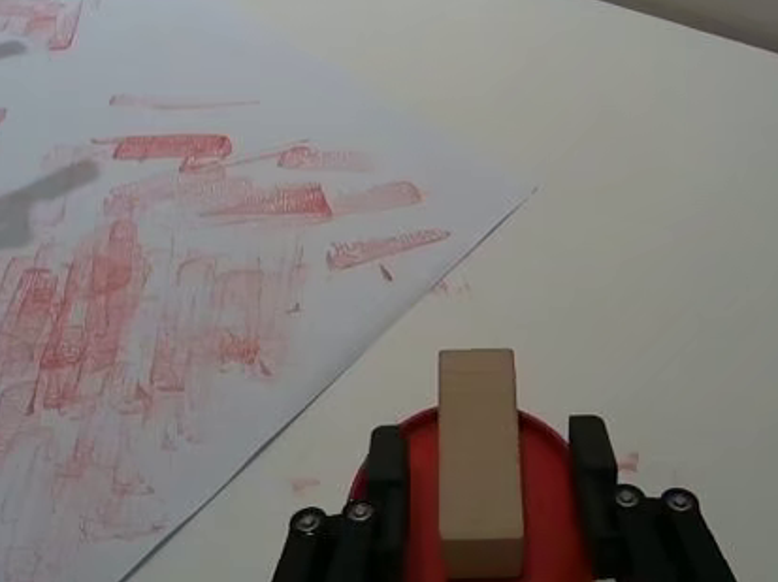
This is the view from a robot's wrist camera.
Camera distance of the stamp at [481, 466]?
6 in
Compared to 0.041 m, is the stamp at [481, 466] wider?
No
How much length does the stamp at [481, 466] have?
2 in
